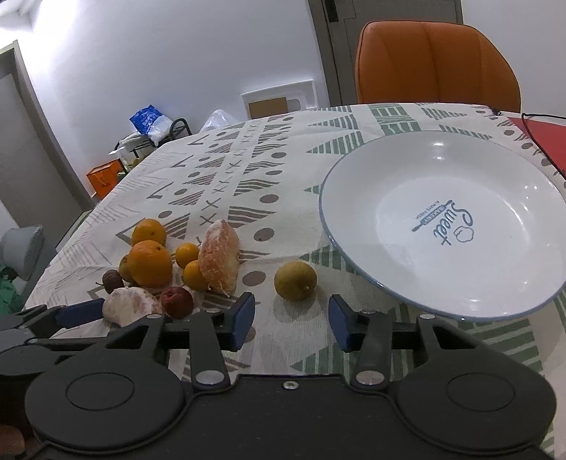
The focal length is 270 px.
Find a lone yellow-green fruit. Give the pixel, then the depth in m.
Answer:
(295, 280), 0.171 m

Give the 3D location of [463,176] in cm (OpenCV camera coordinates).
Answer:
(17.0, -5.1, 21.3)

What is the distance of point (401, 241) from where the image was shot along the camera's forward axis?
188 millimetres

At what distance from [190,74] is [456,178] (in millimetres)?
1801

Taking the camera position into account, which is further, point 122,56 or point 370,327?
point 122,56

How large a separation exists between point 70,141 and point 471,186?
9.708 feet

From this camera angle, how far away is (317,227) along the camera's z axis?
0.741 ft

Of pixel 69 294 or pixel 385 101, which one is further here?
pixel 385 101

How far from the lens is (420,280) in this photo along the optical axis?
0.521 ft

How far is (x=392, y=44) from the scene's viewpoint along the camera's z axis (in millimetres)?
516

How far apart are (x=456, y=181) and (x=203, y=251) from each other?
22.9cm

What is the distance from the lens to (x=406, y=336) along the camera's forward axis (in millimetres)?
80

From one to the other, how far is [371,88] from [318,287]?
0.532 metres

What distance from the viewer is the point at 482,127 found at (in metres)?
0.290

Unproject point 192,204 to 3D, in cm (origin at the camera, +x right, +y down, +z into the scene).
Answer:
(-10.3, -2.9, 29.7)

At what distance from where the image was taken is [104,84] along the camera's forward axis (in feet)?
5.182

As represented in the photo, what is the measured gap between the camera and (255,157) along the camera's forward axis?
34.8 centimetres

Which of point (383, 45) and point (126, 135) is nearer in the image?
point (383, 45)
